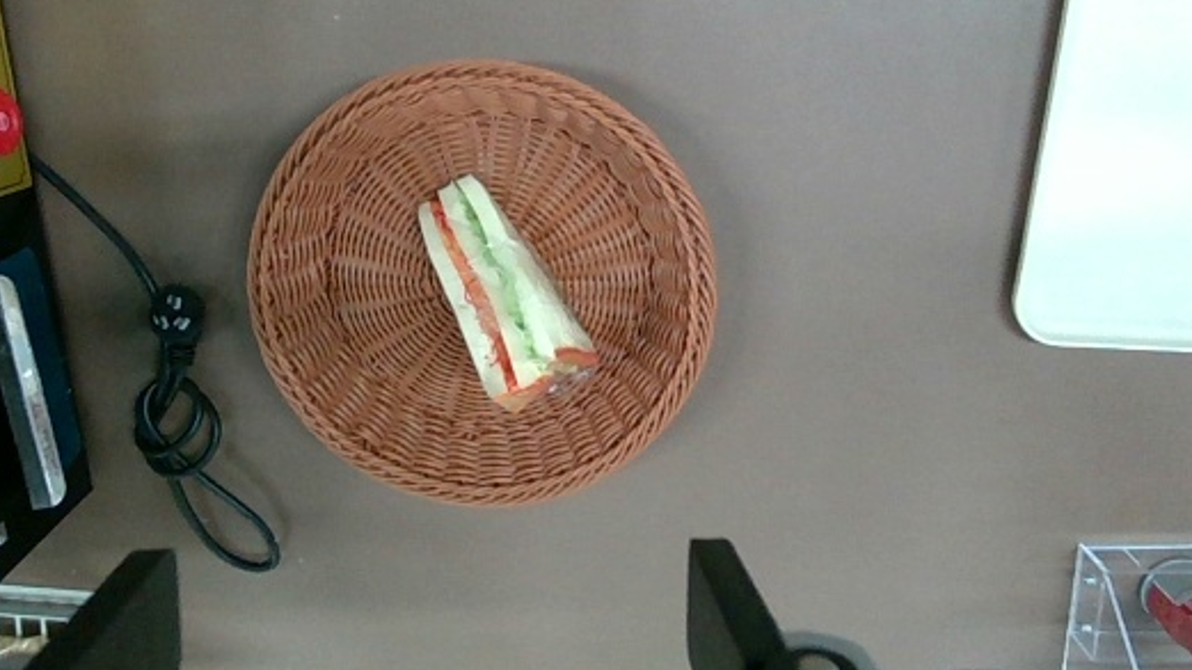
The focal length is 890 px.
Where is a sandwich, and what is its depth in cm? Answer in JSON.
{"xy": [499, 293], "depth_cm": 51.3}
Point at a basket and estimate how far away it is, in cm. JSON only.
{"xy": [326, 341], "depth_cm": 59.7}
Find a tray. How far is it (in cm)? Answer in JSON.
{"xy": [1172, 147], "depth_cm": 57.3}
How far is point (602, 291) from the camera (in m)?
0.595
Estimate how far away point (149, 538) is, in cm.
66.4
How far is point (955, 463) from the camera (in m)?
0.632
